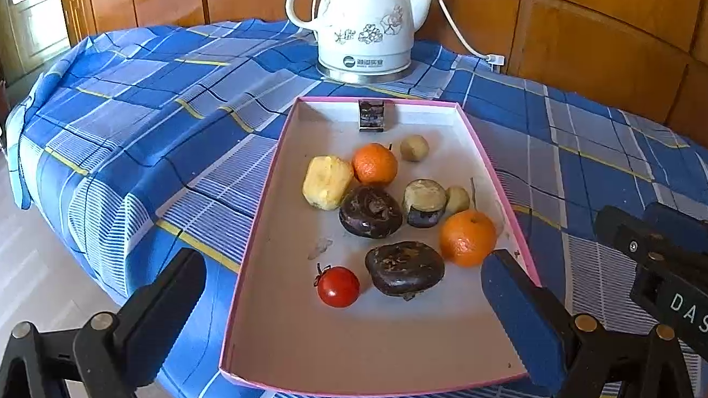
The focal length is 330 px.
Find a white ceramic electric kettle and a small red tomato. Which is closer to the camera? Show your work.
White ceramic electric kettle: pixel (367, 20), depth ≈ 42.7 cm
Small red tomato: pixel (338, 286), depth ≈ 18.7 cm
Comparison: 18.7 < 42.7
Answer: small red tomato
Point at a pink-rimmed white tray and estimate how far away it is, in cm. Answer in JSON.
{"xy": [264, 225], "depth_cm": 24.1}
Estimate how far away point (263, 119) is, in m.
0.40
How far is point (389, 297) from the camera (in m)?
0.20
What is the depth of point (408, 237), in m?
0.24
